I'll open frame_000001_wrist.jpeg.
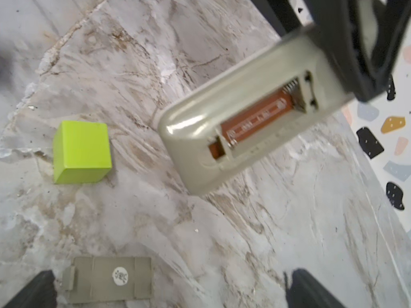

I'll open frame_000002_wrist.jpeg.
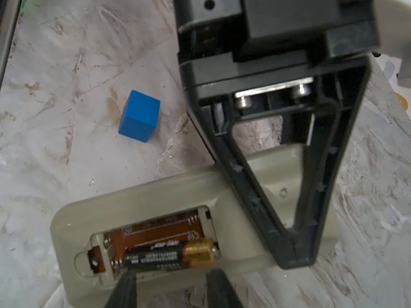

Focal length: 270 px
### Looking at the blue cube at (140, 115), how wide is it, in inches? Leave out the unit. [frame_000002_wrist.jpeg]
1.3

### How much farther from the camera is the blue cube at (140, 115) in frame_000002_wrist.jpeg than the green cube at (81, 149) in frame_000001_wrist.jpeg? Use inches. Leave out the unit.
3.0

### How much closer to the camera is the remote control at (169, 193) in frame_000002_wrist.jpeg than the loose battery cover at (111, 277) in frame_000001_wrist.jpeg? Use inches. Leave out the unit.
2.0

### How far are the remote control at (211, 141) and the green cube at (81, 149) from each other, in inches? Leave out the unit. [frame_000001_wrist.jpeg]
3.3

